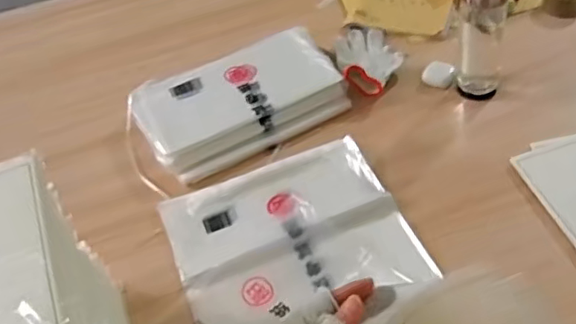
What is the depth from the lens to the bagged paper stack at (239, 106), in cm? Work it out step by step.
Edges: (148, 143), (333, 61)
Real span across the line of sight ~ 31.8 cm
Span in pixels = sqrt((333 - 148)**2 + (143 - 61)**2) = 202 px
Focal length ~ 590 px
Depth = focal length * real span / span in pixels = 590 * 31.8 / 202 = 92.9 cm
